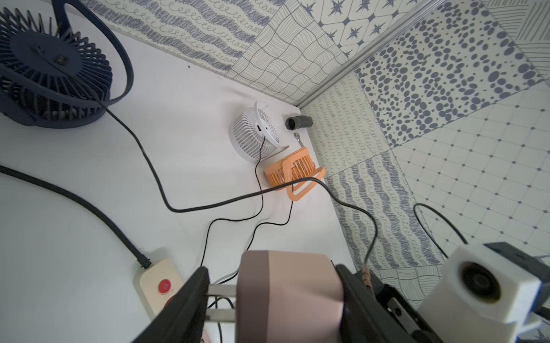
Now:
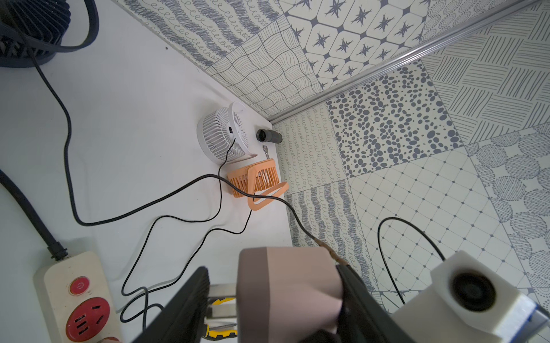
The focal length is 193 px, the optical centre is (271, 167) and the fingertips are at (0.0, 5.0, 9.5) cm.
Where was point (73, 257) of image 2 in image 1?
[155, 265]
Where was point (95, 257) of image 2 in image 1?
[171, 263]
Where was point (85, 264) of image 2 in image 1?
[165, 269]
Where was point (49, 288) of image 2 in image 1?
[144, 290]
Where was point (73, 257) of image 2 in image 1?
[156, 264]
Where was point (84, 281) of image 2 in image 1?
[167, 283]
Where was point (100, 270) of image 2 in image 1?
[177, 272]
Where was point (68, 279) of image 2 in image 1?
[155, 282]
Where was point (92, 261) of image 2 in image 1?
[169, 266]
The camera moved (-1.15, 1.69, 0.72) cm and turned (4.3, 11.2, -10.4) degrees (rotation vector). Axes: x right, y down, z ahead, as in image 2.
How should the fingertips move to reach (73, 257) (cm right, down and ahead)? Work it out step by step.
Match in image 1: (155, 265)
Lens distortion: small, but non-square pixels can throw off triangulation
Depth ≈ 21.7 cm
Right of the camera ≈ -22.3 cm
Down from the camera ≈ 9.6 cm
From the fingertips = (right, down, depth) − fingertips = (-22.3, 9.6, 21.7) − (0.0, 5.0, 9.5) = (-22.3, 4.6, 12.2) cm
Between the fingers? no
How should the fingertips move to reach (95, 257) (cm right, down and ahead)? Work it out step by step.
Match in image 1: (171, 263)
Lens distortion: small, but non-square pixels can throw off triangulation
Depth ≈ 23.2 cm
Right of the camera ≈ -21.2 cm
Down from the camera ≈ 10.2 cm
From the fingertips = (right, down, depth) − fingertips = (-21.2, 10.2, 23.2) − (0.0, 5.0, 9.5) = (-21.2, 5.2, 13.7) cm
Between the fingers? no
